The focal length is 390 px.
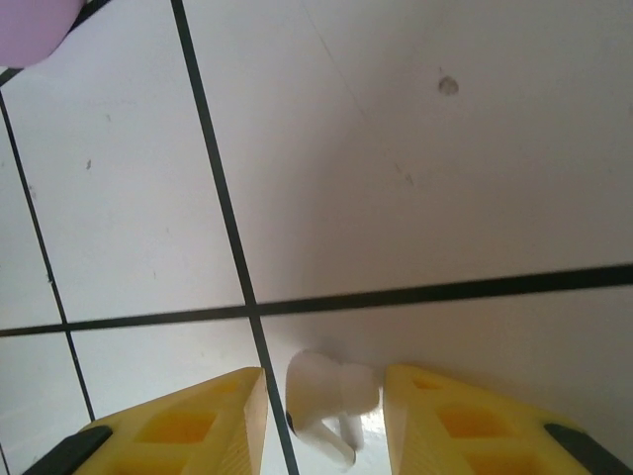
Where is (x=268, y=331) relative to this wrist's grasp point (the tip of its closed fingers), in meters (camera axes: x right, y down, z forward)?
(-0.015, -0.009, 0.016)

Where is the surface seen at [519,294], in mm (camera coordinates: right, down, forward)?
(40, 10, 77)

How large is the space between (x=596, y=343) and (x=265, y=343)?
78mm

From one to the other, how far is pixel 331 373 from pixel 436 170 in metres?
0.055

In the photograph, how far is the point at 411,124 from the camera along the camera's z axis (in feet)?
0.266

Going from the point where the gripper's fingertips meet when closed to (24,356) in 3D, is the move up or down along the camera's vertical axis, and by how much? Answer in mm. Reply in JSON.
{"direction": "down", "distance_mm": 20}

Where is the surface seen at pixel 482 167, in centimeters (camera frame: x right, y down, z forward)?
(3.3, -1.5, 7.6)

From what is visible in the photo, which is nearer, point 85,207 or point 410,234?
point 410,234

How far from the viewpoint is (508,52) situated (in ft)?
0.232

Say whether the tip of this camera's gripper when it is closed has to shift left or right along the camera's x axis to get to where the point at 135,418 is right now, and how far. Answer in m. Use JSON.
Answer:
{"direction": "left", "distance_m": 0.033}

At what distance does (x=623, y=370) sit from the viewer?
0.071 metres

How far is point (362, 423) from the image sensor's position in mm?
100

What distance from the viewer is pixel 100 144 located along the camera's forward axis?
0.129 m

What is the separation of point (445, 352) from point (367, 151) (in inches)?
1.88

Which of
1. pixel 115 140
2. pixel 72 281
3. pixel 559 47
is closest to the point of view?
pixel 559 47

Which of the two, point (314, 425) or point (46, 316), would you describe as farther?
point (46, 316)

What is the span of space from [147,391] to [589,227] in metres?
0.143

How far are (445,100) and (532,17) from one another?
0.063 ft

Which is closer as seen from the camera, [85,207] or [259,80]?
[259,80]

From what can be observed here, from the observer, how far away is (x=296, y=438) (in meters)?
0.112

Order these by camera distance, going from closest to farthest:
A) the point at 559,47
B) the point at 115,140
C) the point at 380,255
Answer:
the point at 559,47 < the point at 380,255 < the point at 115,140

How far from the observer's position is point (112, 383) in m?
0.151

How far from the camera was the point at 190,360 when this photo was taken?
127mm

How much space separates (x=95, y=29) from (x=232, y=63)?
0.184ft

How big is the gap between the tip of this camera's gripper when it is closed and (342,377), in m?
0.006

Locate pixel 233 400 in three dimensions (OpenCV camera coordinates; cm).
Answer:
(-1.5, 2.9, 7.2)

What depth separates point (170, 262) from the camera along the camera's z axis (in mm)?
123
